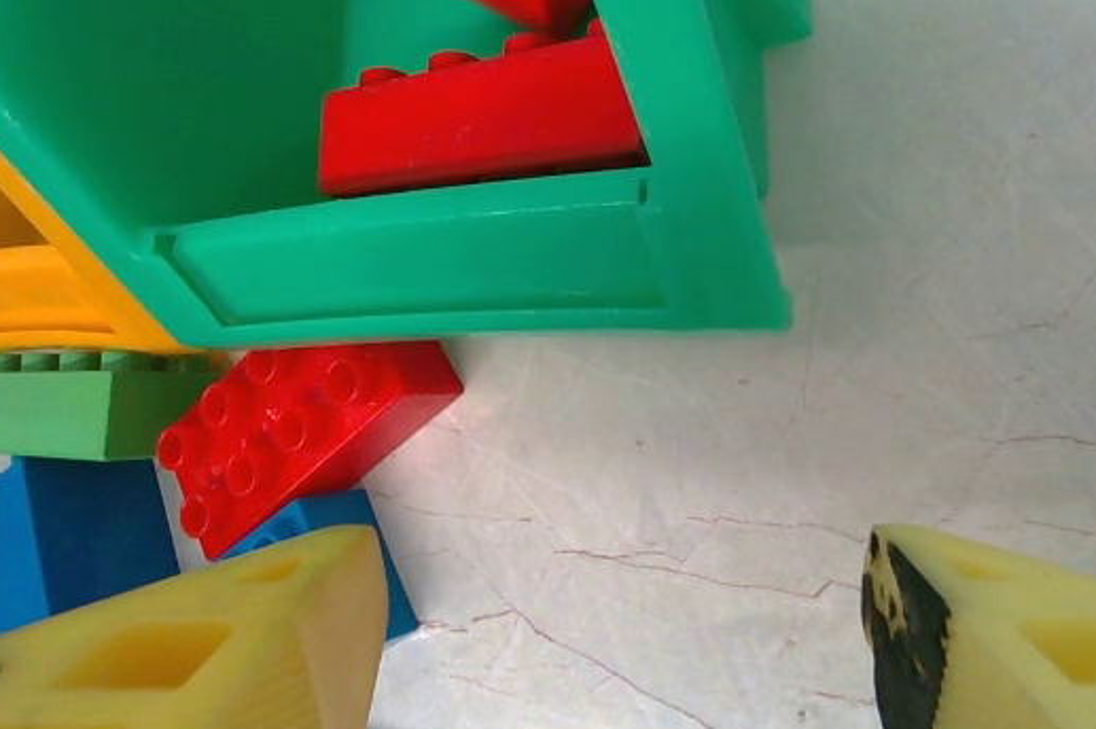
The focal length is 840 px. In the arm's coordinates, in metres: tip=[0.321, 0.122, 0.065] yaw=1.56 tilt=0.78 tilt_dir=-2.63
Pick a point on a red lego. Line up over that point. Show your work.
Red lego: pixel (295, 422)
Going straight down, the gripper lands at: (764, 518)
Offset right in the picture: about -0.087 m
Offset up in the picture: about 0.017 m
Picture right, in the arm's axes = (cos(yaw), sin(yaw)) = (cos(1.56), sin(1.56)) = (0.011, 1.000)
Picture up, in the arm's axes = (-sin(yaw), cos(yaw)) = (-1.000, 0.011)
Move = offset right * picture right + offset up * picture up = -0.087 * (0.011, 1.000) + 0.017 * (-1.000, 0.011) = (-0.018, -0.087) m
Goal = tip + move = (0.321, 0.122) + (-0.018, -0.087) = (0.303, 0.035) m
Distance to move = sqrt((-0.018)^2 + (-0.087)^2) = 0.089 m
Lined up to begin with (within 0.02 m)? 0.089 >= 0.02, so no
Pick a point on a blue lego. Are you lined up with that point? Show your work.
Blue lego: pixel (56, 537)
Going straight down, the gripper lands at: (764, 518)
Offset right in the picture: about -0.157 m
Offset up in the picture: about -0.008 m
Picture right, in the arm's axes = (cos(yaw), sin(yaw)) = (cos(1.56), sin(1.56)) = (0.011, 1.000)
Picture up, in the arm's axes = (-sin(yaw), cos(yaw)) = (-1.000, 0.011)
Move = offset right * picture right + offset up * picture up = -0.157 * (0.011, 1.000) + (-0.008) * (-1.000, 0.011) = (0.006, -0.157) m
Goal = tip + move = (0.321, 0.122) + (0.006, -0.157) = (0.327, -0.035) m
Distance to move = sqrt(0.006^2 + (-0.157)^2) = 0.157 m
Lined up (within 0.02 m)? 0.157 >= 0.02, so no
